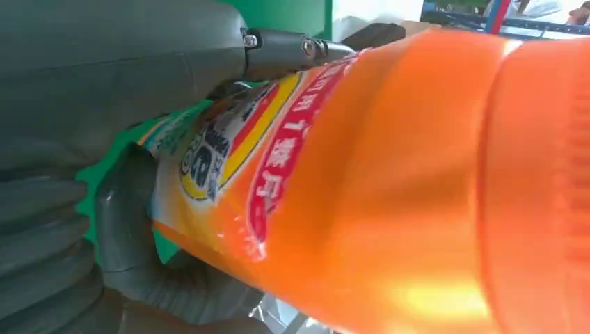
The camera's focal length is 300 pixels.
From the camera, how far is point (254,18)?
About 20.1 inches.
